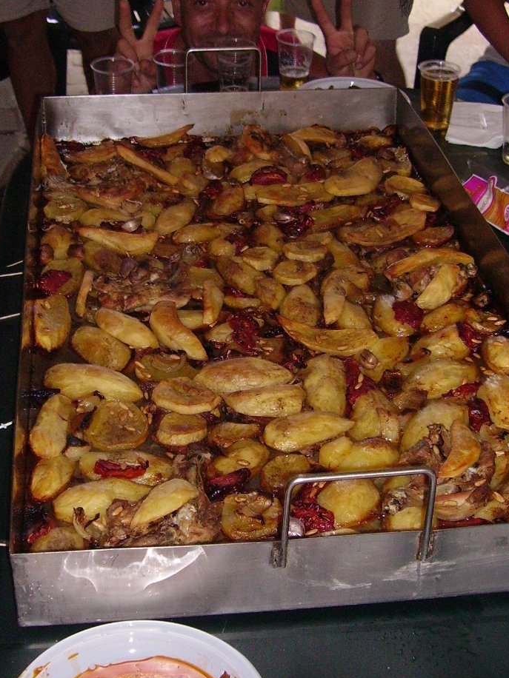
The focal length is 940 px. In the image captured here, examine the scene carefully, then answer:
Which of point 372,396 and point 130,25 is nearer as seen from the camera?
point 372,396

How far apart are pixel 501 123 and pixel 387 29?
1618mm

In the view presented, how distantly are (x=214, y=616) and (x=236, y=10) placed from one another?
2469 mm

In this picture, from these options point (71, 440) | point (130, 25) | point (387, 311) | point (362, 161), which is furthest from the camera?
point (130, 25)

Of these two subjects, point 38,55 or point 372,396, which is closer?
point 372,396

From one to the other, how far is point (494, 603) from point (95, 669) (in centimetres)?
63

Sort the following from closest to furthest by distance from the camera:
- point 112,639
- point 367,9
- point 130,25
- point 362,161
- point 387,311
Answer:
point 112,639
point 387,311
point 362,161
point 130,25
point 367,9

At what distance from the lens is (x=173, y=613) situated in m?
1.41

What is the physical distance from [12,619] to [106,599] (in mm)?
159

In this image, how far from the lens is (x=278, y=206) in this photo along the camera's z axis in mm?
2611

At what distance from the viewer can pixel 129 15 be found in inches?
128

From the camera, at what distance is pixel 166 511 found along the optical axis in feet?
5.03

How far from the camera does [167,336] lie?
2044 millimetres

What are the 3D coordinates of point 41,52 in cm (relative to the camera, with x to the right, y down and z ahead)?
(-103, -138, 461)

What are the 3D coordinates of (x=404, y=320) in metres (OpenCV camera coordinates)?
(0.34, -0.04, 2.14)

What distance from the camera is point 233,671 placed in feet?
4.33

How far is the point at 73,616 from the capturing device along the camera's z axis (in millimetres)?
1397

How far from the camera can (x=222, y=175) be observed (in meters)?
2.74

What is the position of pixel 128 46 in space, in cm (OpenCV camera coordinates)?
(-43, -101, 328)

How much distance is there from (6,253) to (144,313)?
462mm

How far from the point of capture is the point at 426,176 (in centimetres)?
271

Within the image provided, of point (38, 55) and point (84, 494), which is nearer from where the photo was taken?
point (84, 494)

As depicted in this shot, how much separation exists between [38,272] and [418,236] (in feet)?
3.16
